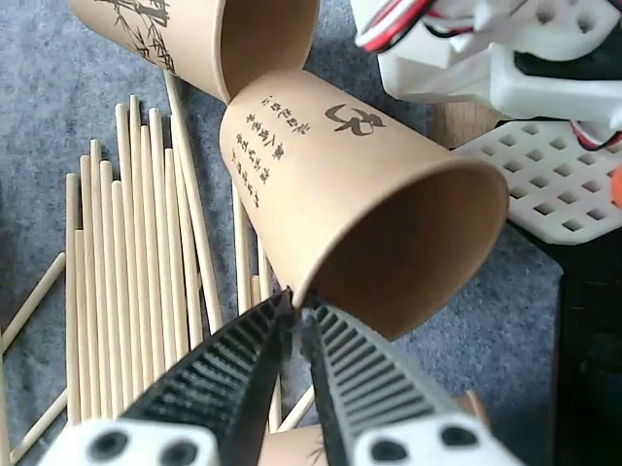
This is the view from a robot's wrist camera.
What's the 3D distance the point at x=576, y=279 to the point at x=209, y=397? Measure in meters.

0.14m.

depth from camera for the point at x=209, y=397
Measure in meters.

0.09m.

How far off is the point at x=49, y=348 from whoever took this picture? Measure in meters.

0.22m.

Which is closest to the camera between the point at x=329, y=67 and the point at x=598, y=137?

The point at x=598, y=137.

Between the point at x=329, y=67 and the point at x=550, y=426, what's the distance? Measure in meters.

0.17m.

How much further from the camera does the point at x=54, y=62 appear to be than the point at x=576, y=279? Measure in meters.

0.08m.

